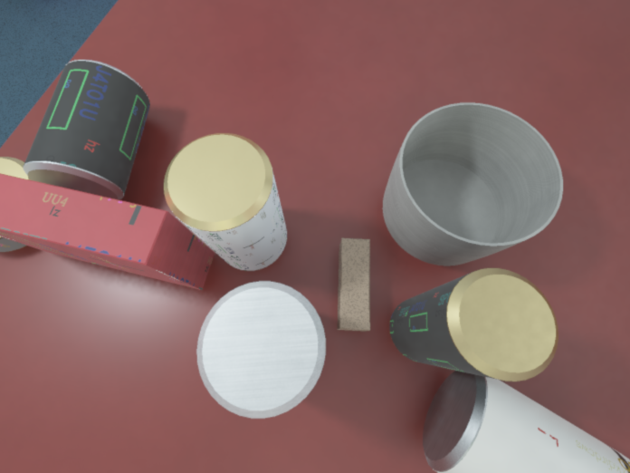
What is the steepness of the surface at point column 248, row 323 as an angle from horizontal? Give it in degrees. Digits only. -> 0
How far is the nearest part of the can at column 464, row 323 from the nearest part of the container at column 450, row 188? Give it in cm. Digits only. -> 3.0
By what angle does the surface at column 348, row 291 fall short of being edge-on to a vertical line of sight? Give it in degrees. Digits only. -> 90
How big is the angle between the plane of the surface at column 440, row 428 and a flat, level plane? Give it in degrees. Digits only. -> 90
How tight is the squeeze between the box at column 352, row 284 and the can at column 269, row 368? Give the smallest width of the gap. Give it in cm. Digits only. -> 1.6
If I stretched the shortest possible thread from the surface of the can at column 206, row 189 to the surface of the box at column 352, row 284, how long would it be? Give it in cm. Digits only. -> 5.0
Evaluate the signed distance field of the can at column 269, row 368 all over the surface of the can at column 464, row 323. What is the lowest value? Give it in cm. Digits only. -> 5.9
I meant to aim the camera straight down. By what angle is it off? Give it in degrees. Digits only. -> 17
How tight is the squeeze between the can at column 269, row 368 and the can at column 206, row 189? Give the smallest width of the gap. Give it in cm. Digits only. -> 3.4
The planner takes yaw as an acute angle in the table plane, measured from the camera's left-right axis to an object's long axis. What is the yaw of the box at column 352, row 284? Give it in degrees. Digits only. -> 87
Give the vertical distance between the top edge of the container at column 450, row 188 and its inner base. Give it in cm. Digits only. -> 7.7
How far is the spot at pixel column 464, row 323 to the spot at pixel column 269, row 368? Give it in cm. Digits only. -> 9.7
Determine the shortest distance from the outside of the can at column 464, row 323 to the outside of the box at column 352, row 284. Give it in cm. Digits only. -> 2.1
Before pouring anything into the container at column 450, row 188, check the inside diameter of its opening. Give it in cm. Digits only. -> 11.5
